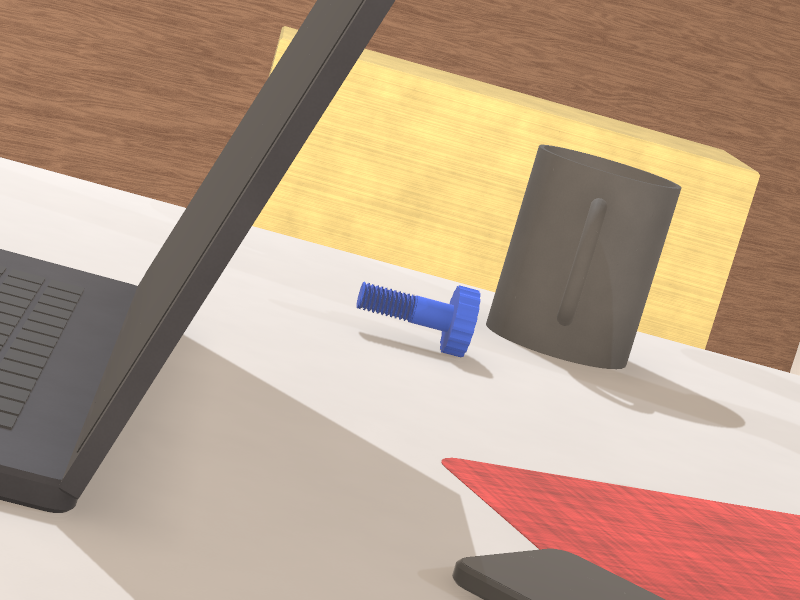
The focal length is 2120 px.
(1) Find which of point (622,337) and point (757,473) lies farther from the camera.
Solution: point (622,337)
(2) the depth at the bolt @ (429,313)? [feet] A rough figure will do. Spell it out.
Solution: four feet
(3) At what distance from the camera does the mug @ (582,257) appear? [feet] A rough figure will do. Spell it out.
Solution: four feet
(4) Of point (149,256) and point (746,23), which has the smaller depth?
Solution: point (149,256)
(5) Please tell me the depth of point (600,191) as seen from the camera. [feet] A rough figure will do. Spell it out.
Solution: four feet
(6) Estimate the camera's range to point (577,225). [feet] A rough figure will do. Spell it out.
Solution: four feet
